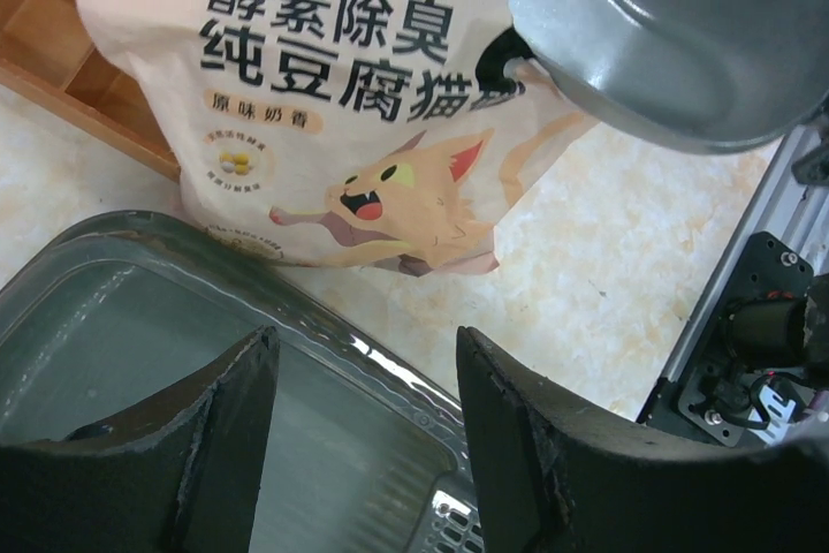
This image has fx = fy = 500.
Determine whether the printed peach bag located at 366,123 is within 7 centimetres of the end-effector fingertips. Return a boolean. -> false
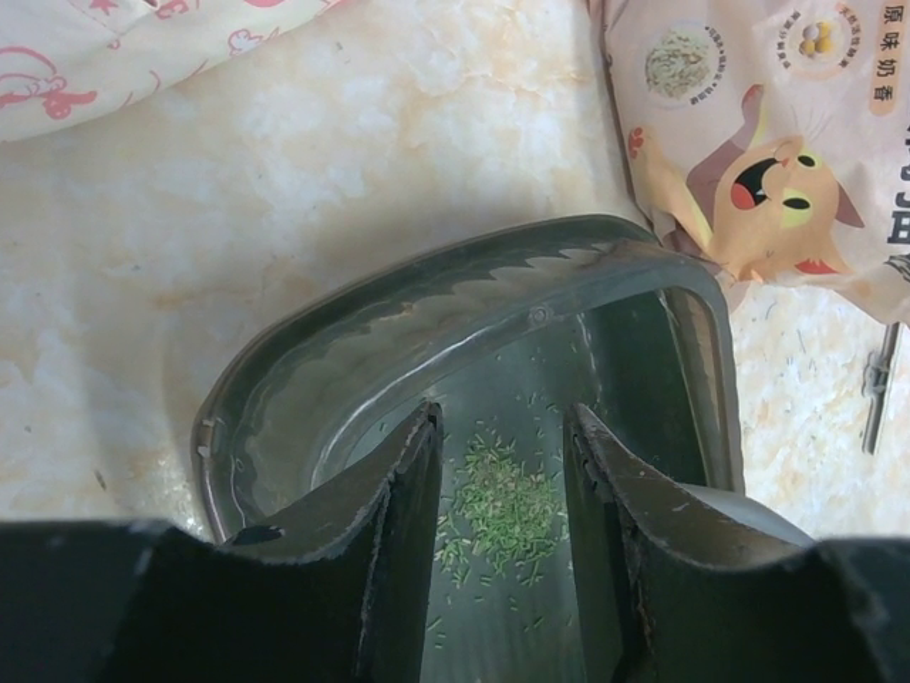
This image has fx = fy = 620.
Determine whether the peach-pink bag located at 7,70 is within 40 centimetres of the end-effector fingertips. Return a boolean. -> true
